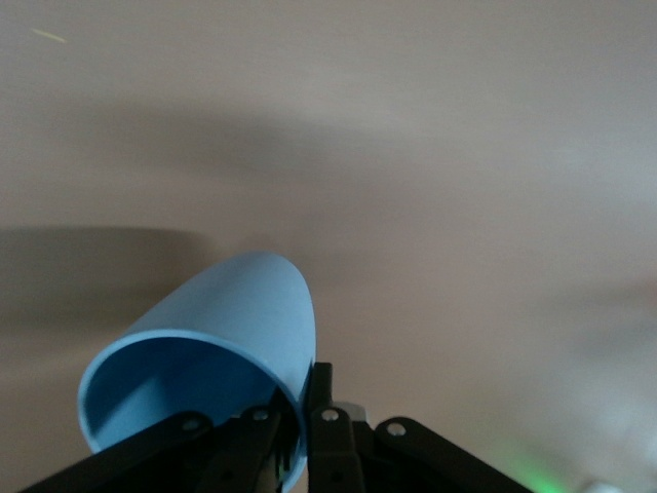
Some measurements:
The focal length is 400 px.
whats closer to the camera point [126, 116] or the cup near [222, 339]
Between point [126, 116] and the cup near [222, 339], the lens is nearest to the cup near [222, 339].
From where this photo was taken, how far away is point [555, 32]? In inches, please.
Point [555, 32] has a depth from the camera of 13.5 inches.
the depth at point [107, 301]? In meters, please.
The depth of point [107, 301] is 0.236 meters.
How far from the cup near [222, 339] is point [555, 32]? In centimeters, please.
The Euclidean distance from point [555, 32] to the cup near [222, 339] measures 38.6 centimeters.
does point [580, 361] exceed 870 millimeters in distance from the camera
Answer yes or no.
no
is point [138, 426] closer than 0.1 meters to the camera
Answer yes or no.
no
